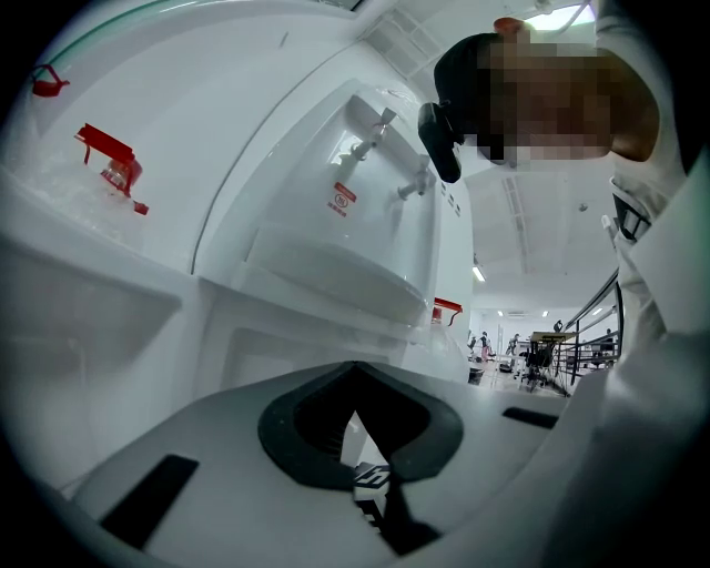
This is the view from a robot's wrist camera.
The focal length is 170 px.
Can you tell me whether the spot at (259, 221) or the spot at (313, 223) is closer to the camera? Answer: the spot at (259, 221)
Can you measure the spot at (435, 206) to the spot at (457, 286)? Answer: roughly 90.5 centimeters
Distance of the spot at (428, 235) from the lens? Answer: roughly 28.6 centimeters
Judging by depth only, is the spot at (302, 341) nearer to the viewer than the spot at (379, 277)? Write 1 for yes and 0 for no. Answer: 0
